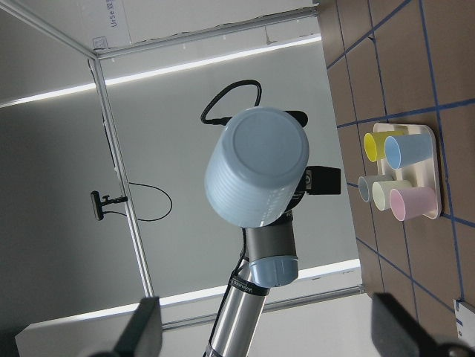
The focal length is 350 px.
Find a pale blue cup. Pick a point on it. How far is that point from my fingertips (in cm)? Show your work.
Where the fingertips would meet: at (264, 303), depth ≈ 16.0 cm
Pale blue cup: at (406, 150), depth ≈ 74.4 cm
Forward = object depth − fingertip depth = 74.4 − 16.0 = 58.4 cm
Right of the fingertips ≈ 34.9 cm
Down from the fingertips ≈ -11.8 cm
Straight-line distance = √(forward² + right² + down²) = √(58.4² + 34.9² + (-11.8)²) = 69.0 cm
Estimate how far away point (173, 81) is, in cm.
186.4
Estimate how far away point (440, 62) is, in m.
0.68
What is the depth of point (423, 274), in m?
0.93
